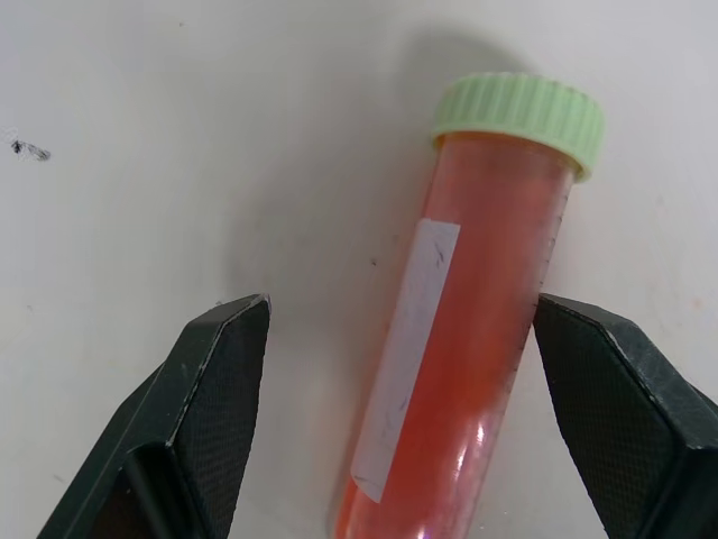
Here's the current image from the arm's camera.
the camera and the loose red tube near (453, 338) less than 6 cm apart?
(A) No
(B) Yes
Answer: A
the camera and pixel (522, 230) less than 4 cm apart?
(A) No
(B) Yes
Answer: A
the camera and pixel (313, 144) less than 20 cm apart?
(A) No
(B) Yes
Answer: B
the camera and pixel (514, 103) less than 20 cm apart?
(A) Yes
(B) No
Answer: A
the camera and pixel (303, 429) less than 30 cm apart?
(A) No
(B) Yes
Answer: B
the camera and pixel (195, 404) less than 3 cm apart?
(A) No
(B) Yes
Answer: A
